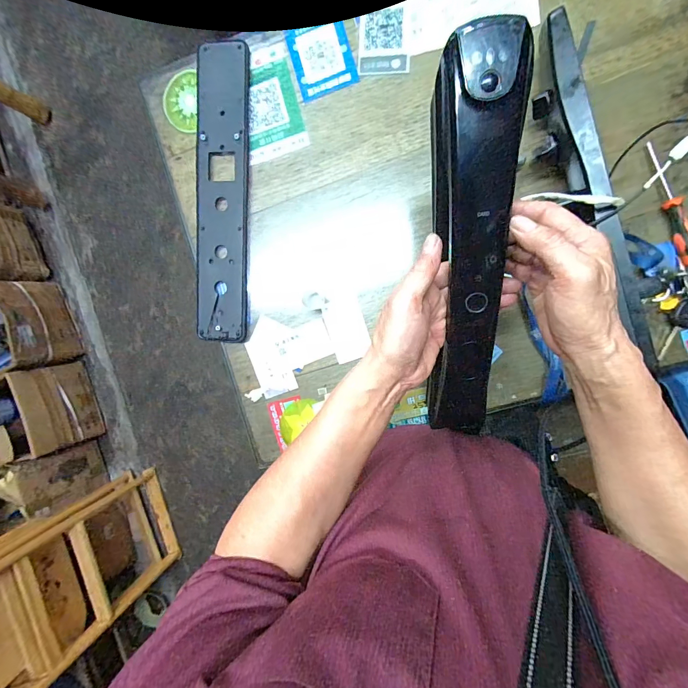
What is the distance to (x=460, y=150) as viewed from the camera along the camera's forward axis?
0.881ft

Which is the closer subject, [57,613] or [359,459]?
[359,459]

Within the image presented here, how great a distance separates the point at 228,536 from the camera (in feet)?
0.96

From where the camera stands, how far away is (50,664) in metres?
1.11

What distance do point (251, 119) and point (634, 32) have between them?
51.2cm

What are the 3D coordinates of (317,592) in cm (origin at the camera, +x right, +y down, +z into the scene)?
(-1.6, 15.2, 21.1)

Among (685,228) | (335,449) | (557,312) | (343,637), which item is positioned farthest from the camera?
(685,228)

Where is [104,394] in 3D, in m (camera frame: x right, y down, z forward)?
(-1.080, 0.228, 1.547)

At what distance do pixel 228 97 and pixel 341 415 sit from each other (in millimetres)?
491

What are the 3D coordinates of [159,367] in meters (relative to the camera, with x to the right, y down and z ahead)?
(-0.818, 0.104, 1.521)

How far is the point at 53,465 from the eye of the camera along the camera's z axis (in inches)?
53.03

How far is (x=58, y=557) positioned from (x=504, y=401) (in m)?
1.60

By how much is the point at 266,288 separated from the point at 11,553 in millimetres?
1325

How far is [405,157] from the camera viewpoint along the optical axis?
47.2cm

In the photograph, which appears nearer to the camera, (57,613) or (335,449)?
(335,449)

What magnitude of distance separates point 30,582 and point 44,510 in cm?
27.9

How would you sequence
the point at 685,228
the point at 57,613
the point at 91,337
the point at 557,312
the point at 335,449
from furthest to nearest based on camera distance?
the point at 91,337, the point at 57,613, the point at 685,228, the point at 335,449, the point at 557,312

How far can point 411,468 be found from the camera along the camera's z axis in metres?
0.33

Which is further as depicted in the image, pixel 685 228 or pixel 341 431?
pixel 685 228

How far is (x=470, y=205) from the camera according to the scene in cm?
28.2

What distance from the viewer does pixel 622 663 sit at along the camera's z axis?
154 mm

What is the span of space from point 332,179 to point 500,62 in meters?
0.28

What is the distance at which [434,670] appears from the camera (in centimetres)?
15.5
